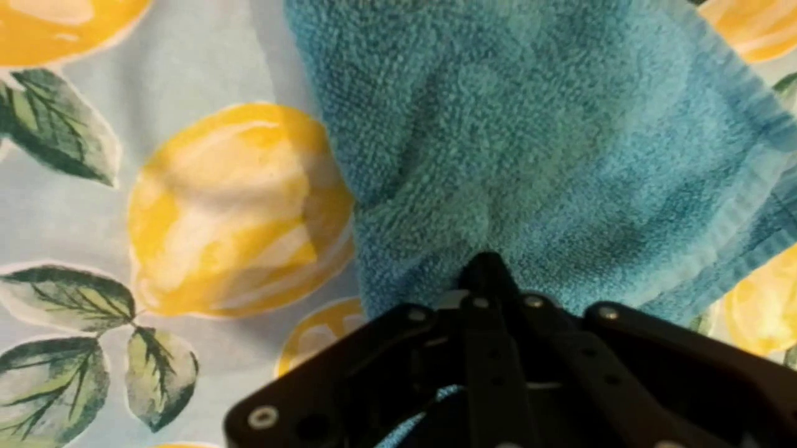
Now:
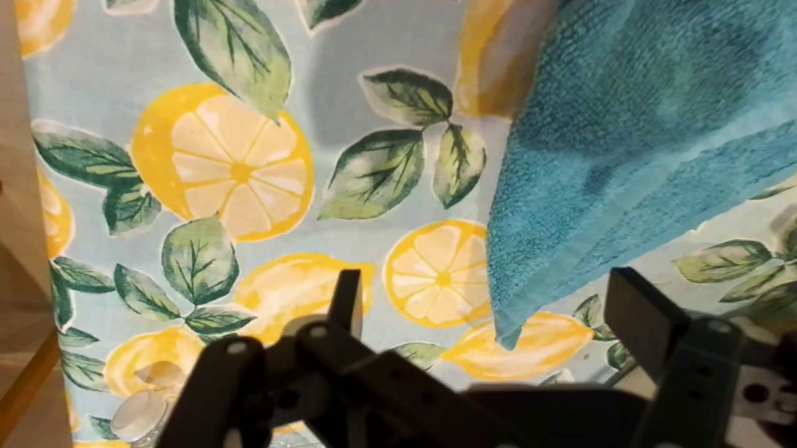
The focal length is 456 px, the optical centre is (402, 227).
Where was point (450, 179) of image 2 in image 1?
[153, 394]
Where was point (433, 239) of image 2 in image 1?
out of view
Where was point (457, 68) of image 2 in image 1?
[131, 261]
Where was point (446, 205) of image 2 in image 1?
[153, 427]
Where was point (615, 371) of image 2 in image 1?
out of view
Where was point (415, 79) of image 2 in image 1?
[73, 277]
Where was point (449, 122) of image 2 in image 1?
[135, 324]
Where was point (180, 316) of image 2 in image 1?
out of view
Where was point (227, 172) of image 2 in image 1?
out of view
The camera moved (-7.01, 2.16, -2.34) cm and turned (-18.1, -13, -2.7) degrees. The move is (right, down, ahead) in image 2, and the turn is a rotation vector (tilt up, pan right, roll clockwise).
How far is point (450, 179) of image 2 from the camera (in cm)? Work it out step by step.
In image 1: (153, 394)
Lens distortion: small
With the camera's turn undone = (153, 394) rotated by (18.1, 13, 2.7) degrees = (281, 227)
Parallax in x = 281 − 450 = -169 px
Pixels from centre = 281 − 402 = -121 px
Depth = (focal length × move right − pixels from centre × move ahead) / parallax = (456 × (-7.01) − (-121) × (-2.34)) / (-169) = (-3196.56 − 283.14) / (-169) = -3479.7 / (-169) = 20.6 cm
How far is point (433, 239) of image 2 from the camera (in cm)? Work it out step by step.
In image 1: out of view, so can't triangulate
Depth by eye ≈ 22.7 cm
